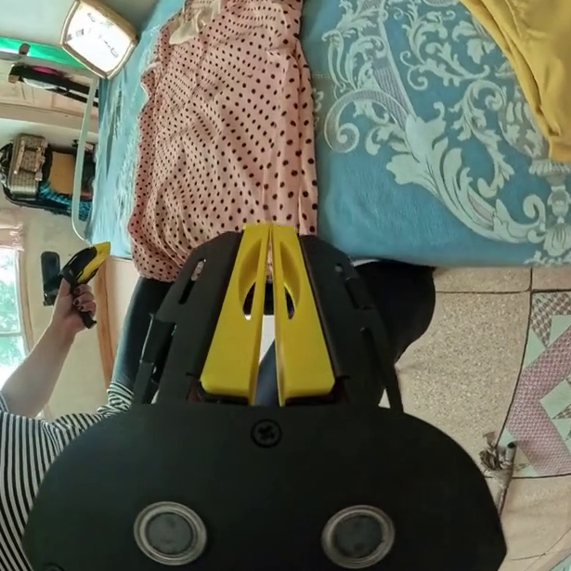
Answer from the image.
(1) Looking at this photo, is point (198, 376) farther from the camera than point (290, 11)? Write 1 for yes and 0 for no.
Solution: 0
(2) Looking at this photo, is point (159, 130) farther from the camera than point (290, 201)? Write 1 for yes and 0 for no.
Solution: 1
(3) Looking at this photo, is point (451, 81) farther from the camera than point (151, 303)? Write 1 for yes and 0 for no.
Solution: 0
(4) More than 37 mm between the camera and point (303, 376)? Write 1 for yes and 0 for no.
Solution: 1
